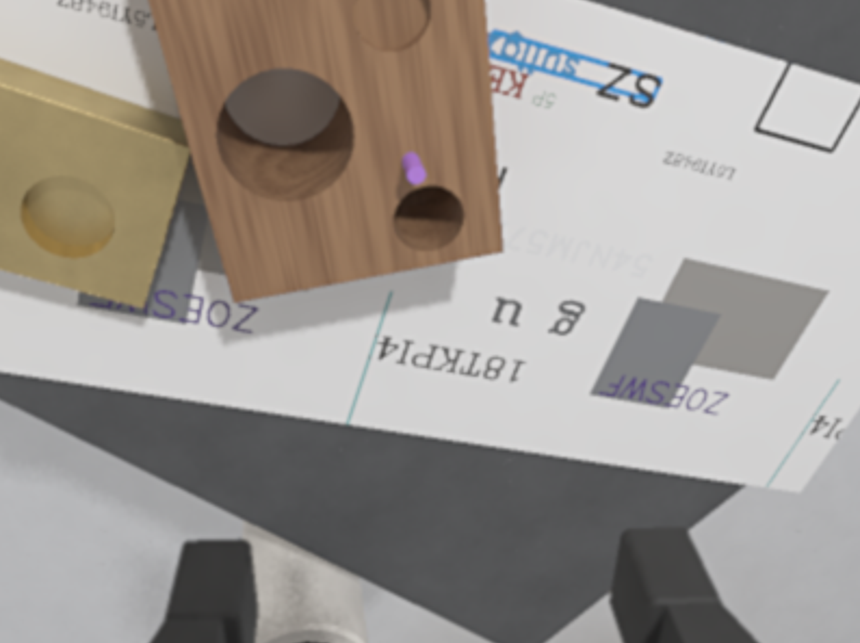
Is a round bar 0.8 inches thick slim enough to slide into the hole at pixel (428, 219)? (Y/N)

Y

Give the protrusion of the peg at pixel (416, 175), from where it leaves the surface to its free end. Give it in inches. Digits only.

0.6

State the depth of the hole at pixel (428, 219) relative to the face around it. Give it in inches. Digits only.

1.9

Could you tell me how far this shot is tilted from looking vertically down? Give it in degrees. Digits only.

33

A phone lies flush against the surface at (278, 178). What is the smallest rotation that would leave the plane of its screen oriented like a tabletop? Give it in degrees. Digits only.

90

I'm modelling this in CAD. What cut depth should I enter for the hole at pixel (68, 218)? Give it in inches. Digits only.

0.5

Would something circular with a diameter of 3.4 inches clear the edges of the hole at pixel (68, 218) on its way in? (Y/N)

N

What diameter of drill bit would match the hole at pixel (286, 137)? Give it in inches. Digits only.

2.1

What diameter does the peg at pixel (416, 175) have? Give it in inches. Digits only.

0.3

